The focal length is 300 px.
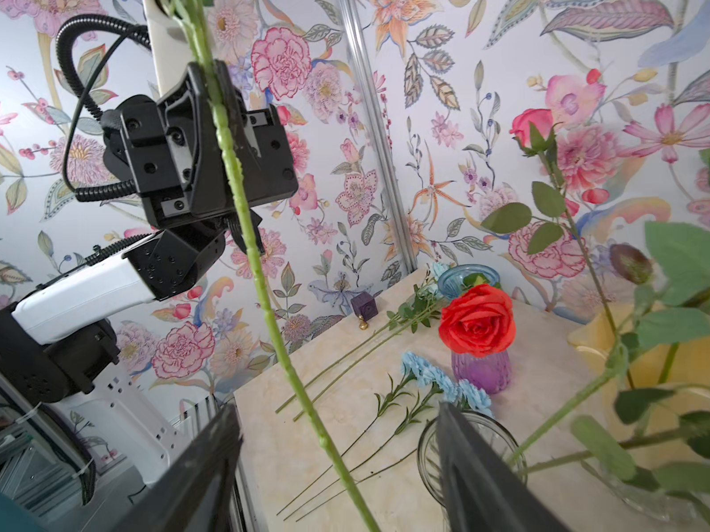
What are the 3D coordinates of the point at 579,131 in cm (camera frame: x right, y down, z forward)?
(37.4, -21.1, 51.5)

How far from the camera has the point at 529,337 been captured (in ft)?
2.245

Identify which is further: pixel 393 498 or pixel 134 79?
pixel 134 79

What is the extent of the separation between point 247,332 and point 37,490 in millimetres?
561

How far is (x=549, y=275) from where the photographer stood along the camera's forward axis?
68.3 cm

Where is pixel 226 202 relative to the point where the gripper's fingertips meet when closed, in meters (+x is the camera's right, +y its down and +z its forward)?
(-0.070, -0.082, 0.072)

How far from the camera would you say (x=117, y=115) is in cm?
19.8

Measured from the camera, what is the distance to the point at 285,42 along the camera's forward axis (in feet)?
2.390

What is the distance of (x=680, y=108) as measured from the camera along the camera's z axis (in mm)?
417

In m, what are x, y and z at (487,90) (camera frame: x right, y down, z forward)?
(0.266, -0.334, 0.610)

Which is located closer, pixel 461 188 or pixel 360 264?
pixel 461 188

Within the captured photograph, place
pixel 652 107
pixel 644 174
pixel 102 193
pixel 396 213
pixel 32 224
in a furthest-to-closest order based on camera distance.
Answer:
pixel 396 213, pixel 32 224, pixel 644 174, pixel 652 107, pixel 102 193

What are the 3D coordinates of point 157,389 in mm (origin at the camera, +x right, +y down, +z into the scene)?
(-521, 302, 761)

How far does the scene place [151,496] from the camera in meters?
0.061

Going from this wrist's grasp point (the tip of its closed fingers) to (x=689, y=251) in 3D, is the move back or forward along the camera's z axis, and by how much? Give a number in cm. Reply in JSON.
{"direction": "forward", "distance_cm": 8.6}

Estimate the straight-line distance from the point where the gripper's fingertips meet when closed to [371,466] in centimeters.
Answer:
53.6

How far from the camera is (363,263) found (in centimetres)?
102.1

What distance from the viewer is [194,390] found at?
0.814 metres

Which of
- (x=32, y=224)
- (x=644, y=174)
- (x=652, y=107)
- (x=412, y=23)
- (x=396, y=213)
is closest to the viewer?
(x=652, y=107)

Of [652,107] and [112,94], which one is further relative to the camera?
[112,94]

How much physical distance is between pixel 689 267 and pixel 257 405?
796mm

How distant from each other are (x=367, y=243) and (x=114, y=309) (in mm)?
780

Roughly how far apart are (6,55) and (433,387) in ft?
3.222

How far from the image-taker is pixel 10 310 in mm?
291

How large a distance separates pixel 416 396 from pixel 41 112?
904 millimetres

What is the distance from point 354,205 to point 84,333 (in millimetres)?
741

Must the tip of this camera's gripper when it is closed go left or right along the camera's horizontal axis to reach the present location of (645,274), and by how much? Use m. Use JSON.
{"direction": "right", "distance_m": 0.201}
